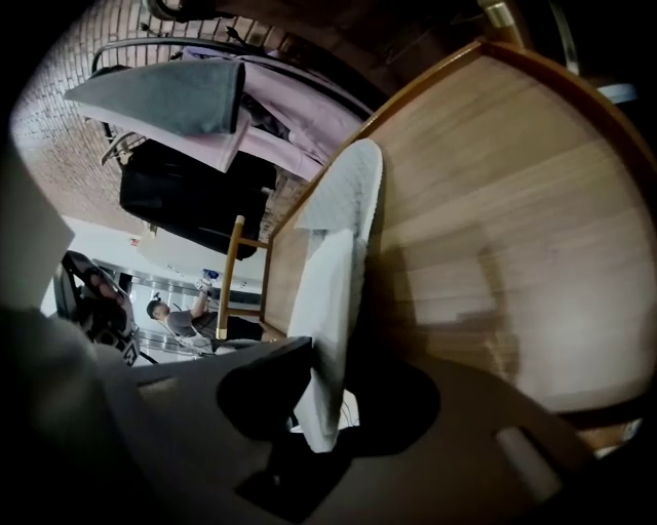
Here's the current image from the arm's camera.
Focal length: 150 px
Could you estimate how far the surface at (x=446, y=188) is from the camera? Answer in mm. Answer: 81 mm
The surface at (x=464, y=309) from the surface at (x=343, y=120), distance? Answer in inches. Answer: 13.1 in
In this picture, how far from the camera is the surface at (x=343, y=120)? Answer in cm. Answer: 22.7 cm
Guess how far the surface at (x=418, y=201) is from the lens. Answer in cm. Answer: 9.8 cm
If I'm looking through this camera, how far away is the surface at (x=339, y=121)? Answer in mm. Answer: 228 mm
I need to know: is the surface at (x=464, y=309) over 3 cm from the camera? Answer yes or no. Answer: Yes
